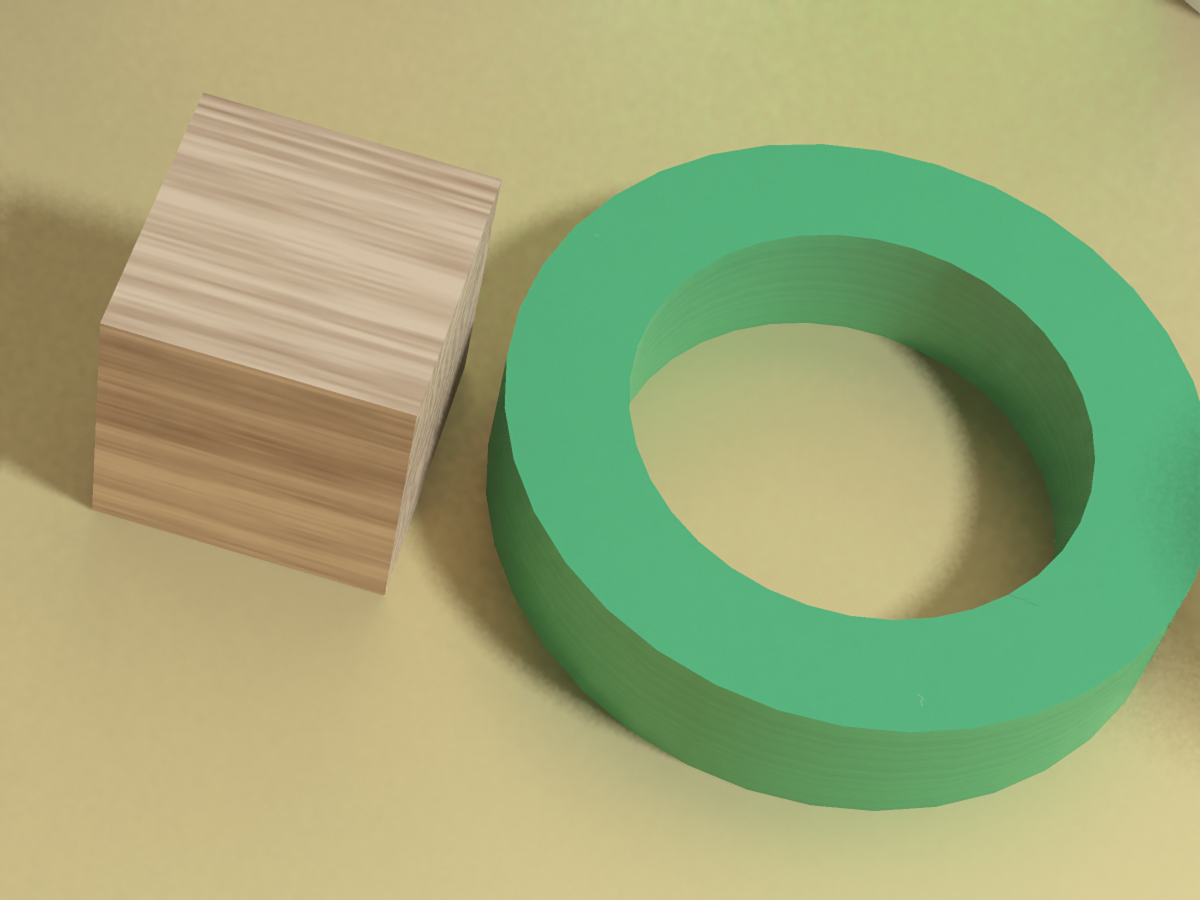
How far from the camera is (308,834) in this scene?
0.48 m

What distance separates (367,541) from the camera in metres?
0.49

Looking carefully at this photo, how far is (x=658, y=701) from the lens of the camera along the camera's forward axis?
0.49 m

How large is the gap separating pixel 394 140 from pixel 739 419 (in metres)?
0.08

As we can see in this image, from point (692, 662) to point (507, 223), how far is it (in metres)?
0.11

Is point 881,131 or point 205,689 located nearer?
point 205,689

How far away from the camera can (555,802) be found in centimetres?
48.8

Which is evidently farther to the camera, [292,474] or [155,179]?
[155,179]

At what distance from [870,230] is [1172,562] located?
7.7 centimetres

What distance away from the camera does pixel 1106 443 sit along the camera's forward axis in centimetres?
51.5

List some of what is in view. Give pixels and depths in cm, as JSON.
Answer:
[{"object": "cube", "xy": [289, 342], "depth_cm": 47.1}]

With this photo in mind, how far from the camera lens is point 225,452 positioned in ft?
1.59

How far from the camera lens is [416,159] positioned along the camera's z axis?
495 mm

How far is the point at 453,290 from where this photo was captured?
1.579 ft

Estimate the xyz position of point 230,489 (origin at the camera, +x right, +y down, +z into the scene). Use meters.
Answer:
(-0.057, 0.006, 0.493)

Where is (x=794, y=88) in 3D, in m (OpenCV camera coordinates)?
(0.036, -0.066, 0.583)

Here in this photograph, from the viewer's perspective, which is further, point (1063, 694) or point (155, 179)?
point (155, 179)

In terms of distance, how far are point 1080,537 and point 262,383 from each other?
0.13m
